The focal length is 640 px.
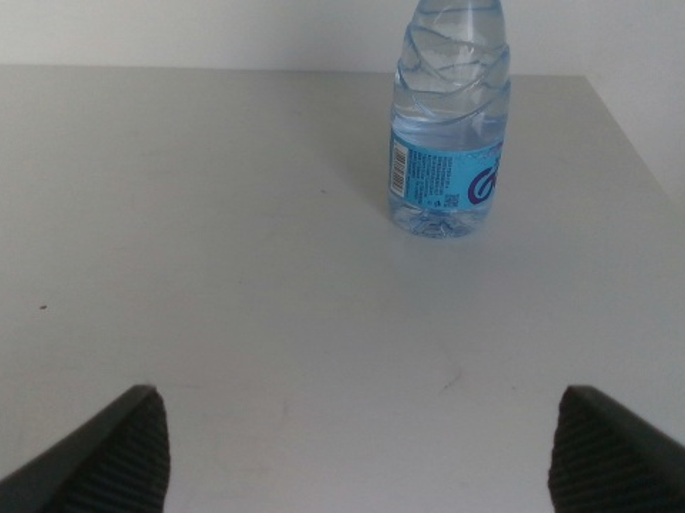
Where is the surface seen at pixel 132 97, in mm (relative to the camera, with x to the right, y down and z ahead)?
(-185, -140, 565)

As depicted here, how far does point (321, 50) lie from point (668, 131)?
0.342m

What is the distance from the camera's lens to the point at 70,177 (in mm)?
453

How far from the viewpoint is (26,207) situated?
0.420 metres

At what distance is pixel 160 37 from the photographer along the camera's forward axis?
602 millimetres

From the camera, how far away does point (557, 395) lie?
0.301 meters

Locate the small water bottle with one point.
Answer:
(447, 120)

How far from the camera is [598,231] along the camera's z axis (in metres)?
0.408

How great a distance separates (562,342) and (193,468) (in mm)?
188

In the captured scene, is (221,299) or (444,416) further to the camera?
(221,299)

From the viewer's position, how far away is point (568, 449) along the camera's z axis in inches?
4.40

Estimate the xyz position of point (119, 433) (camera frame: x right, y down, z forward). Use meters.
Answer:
(-0.033, 0.026, 0.094)

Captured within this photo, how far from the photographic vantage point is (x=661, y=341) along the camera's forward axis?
0.329 meters

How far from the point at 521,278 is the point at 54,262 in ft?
0.886

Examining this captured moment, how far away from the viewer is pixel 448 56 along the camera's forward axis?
0.330 m

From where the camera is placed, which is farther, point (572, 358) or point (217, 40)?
point (217, 40)

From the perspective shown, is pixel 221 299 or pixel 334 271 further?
pixel 334 271

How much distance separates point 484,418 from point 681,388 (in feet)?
0.311
